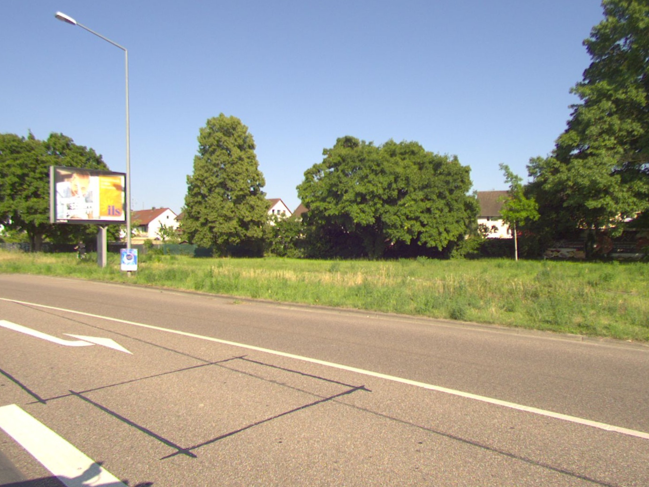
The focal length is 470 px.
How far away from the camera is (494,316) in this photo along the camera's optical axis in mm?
9020

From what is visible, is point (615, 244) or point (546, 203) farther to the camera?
point (615, 244)

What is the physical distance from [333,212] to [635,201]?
20545mm

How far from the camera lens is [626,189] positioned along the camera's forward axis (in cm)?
2997

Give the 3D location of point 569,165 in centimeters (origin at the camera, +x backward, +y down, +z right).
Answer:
(-3302, -538, 1738)

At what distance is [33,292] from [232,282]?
23.3 feet

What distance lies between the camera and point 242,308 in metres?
11.9

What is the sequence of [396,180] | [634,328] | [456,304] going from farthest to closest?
[396,180], [456,304], [634,328]

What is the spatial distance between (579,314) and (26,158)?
59215 mm

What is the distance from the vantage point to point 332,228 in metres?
45.7

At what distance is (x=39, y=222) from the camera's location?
51760 mm

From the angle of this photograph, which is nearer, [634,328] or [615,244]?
[634,328]

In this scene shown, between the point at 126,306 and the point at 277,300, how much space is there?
152 inches

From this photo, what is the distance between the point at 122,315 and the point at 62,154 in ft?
179

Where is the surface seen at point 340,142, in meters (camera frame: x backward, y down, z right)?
(-43.60, -9.15, 1.48)

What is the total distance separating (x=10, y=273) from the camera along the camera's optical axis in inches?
989

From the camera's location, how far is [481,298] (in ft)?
35.9

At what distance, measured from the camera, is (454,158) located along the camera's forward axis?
39.5m

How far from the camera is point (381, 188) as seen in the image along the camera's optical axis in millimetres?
34613

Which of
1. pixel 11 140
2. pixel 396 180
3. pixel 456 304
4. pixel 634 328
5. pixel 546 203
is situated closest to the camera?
pixel 634 328

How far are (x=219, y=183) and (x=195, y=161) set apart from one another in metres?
5.06

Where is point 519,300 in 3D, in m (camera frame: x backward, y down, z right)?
(-9.53, 1.13, 3.98)

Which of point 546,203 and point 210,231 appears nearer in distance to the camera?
point 546,203
